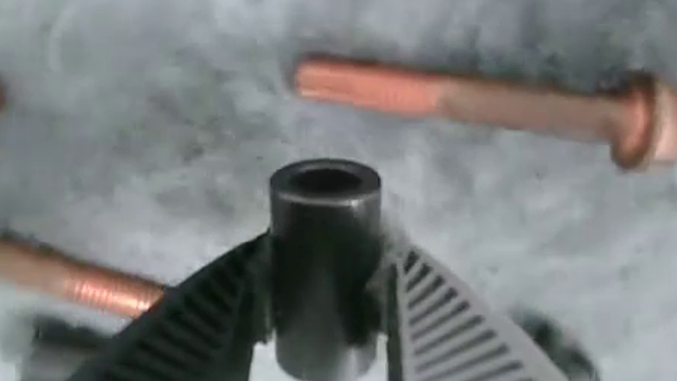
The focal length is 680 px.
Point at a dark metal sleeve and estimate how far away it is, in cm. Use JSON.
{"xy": [327, 236], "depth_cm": 11.2}
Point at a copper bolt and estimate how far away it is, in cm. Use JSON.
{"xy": [642, 118], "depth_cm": 12.8}
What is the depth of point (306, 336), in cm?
11.9
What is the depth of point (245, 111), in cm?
14.2
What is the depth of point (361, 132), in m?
0.144
